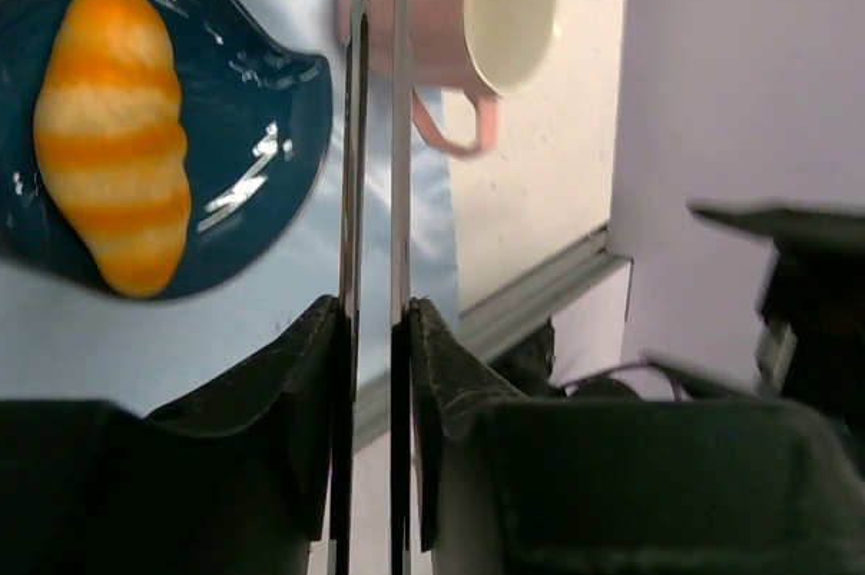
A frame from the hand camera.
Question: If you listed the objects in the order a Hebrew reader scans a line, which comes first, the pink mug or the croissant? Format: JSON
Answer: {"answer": "the pink mug"}

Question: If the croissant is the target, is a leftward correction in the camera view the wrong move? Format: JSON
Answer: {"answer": "no"}

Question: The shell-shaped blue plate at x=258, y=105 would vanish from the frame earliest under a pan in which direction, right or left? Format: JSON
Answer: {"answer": "right"}

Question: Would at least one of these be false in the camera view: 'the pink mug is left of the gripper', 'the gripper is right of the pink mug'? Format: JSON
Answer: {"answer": "yes"}

